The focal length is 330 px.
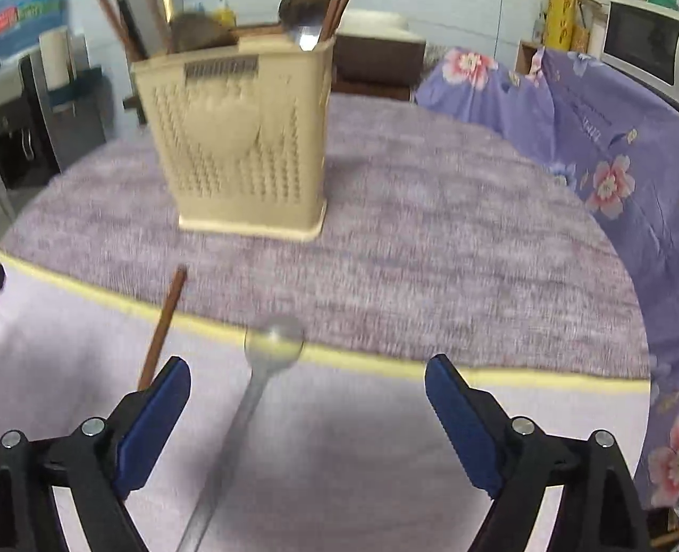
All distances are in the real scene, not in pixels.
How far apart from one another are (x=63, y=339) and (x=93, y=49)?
1.001 m

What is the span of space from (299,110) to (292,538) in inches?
9.60

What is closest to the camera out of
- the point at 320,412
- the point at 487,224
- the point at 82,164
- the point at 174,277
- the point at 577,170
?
the point at 320,412

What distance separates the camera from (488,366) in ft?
0.633

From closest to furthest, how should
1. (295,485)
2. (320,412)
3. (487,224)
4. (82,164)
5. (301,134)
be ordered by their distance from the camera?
(295,485)
(320,412)
(301,134)
(487,224)
(82,164)

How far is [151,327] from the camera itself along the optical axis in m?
0.199

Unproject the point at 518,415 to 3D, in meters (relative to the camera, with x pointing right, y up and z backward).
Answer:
(0.113, -0.086, -0.167)

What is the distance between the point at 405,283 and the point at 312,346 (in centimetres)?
8.7

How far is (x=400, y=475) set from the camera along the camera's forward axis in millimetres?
147

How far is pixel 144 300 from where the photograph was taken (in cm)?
21.5

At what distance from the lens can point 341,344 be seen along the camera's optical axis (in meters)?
0.203

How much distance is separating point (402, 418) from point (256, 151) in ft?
0.647

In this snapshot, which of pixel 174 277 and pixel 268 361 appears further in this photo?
pixel 174 277

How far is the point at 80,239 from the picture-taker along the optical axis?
0.850 feet

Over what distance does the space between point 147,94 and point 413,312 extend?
0.817 ft

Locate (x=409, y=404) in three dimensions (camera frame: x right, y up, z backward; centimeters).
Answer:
(4.1, -7.4, -17.7)

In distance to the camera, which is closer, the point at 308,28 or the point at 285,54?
the point at 285,54

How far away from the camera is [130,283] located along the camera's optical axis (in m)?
0.225

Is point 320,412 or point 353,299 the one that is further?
point 353,299

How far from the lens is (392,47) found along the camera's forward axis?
58.7 cm

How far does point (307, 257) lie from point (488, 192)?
231mm

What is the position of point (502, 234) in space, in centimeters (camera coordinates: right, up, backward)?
(15.9, 3.9, -28.8)

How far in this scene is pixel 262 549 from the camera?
11.5cm
